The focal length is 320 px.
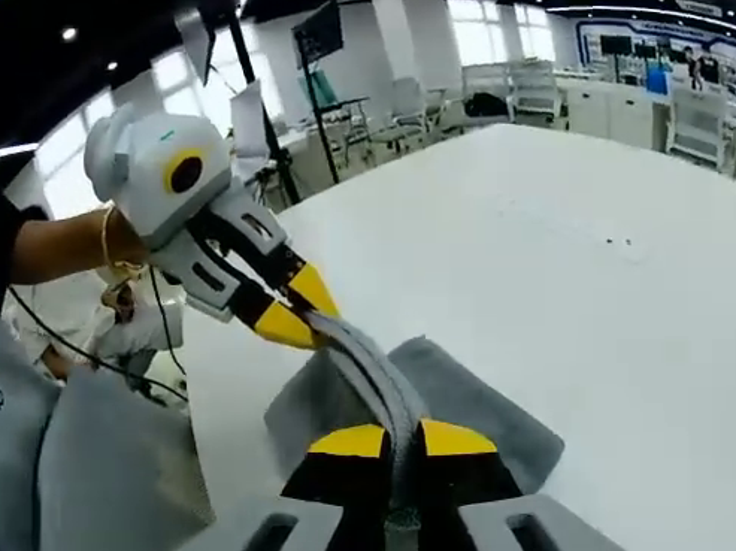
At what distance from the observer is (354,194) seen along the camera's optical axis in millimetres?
762

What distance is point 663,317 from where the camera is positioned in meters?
0.238

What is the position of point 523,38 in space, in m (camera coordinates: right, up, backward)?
(2.950, 4.799, -4.419)

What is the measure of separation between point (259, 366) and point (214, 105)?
15.936ft

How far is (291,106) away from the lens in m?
4.417

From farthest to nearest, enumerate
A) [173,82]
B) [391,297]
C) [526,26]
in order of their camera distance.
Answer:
[526,26], [173,82], [391,297]

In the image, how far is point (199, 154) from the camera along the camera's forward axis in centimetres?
15.2

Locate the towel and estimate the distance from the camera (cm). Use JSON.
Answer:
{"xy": [490, 418], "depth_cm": 21.7}

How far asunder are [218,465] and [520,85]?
10.358 ft

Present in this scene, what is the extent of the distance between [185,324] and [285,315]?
0.441 meters

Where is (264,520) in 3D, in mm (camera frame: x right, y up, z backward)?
(-23, -50, -48)

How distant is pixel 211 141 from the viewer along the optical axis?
0.509 ft

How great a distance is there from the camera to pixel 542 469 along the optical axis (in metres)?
0.175

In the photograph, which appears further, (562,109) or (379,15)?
(379,15)

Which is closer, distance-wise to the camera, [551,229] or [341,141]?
[551,229]

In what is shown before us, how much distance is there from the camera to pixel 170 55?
316.3cm

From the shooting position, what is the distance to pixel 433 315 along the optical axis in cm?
36.4

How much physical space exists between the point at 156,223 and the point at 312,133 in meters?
2.307
